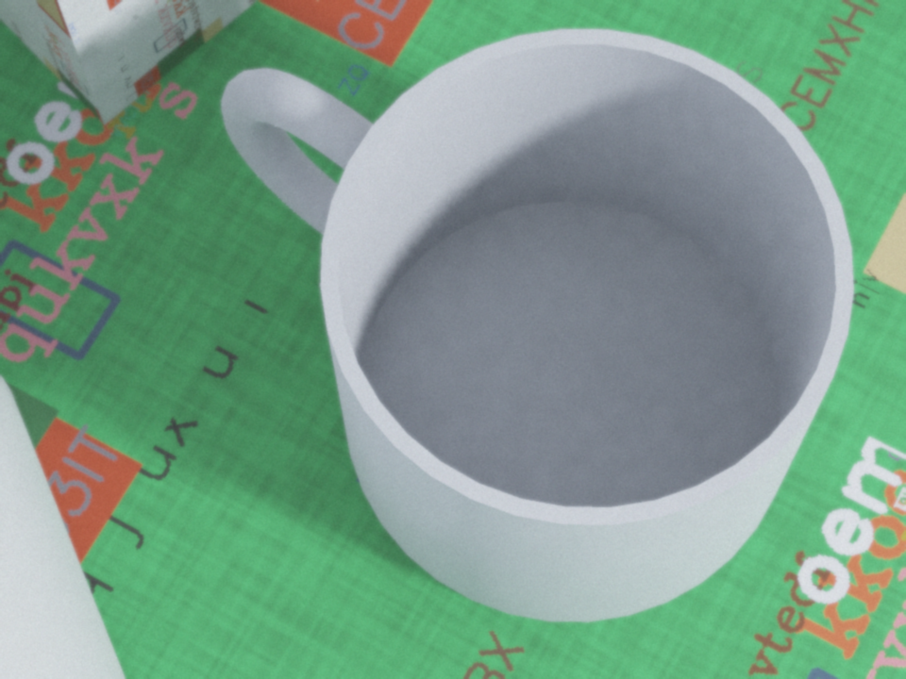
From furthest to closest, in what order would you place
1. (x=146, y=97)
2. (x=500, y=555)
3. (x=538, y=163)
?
(x=146, y=97), (x=538, y=163), (x=500, y=555)

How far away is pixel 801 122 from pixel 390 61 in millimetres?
89

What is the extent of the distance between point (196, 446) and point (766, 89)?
5.66 inches

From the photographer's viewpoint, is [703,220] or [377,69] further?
[377,69]

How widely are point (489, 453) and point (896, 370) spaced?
0.086 metres

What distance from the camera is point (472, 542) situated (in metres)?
0.390

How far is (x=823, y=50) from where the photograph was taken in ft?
1.555

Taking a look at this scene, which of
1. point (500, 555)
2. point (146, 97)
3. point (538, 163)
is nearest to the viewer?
point (500, 555)

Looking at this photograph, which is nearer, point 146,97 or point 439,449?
point 439,449

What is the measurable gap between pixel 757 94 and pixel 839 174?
8.2 centimetres

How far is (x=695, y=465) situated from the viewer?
1.440 ft

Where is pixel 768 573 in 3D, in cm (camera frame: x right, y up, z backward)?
(6.3, -4.7, -43.5)

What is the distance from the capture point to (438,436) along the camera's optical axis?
1.448 ft

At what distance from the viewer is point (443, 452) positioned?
0.440 meters

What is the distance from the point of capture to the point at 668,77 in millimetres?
396

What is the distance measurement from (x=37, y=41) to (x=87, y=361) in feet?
0.227

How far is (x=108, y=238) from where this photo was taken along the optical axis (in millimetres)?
461

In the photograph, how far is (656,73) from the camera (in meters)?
0.396

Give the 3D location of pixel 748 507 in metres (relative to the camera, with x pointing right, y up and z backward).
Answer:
(0.053, -0.030, -0.394)

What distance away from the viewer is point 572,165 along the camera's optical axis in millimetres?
441

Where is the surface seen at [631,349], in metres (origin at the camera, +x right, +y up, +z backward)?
(0.036, -0.002, -0.447)

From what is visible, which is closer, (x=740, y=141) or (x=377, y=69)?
(x=740, y=141)

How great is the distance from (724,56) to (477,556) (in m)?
0.137
